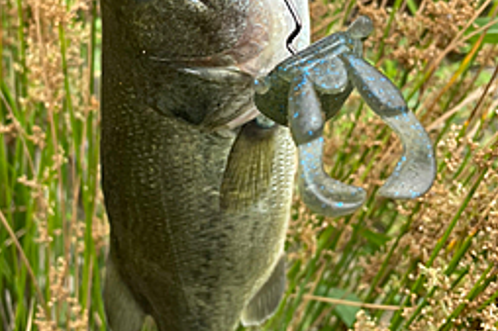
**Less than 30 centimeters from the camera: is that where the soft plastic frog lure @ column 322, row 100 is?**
no

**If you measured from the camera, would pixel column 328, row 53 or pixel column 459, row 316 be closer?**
pixel column 328, row 53

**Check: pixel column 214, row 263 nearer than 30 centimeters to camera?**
no

